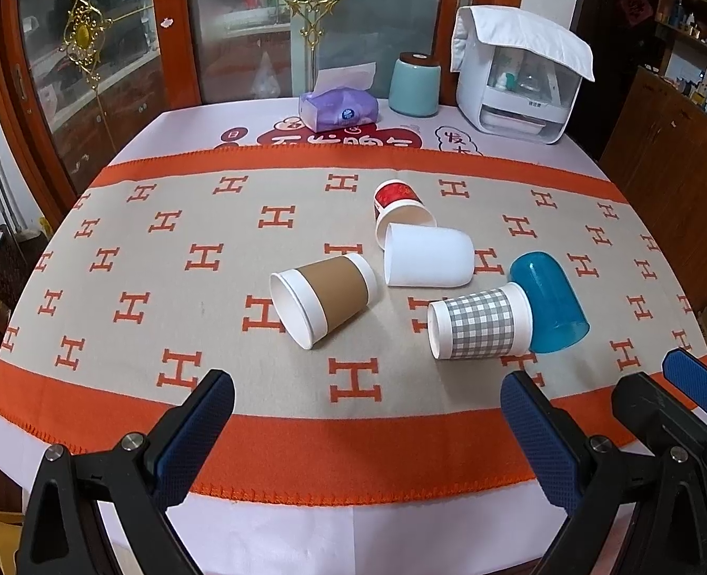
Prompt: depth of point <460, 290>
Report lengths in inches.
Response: About 13.8 inches from the camera.

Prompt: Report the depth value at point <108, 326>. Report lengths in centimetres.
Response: Depth: 29.9 centimetres.

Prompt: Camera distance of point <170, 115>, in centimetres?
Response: I'd say 65.1 centimetres.

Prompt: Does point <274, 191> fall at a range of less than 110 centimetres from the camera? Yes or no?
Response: yes

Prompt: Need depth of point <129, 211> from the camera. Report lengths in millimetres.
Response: Its depth is about 418 millimetres.

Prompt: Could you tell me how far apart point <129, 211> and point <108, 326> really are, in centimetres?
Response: Around 21.7 centimetres, point to point.

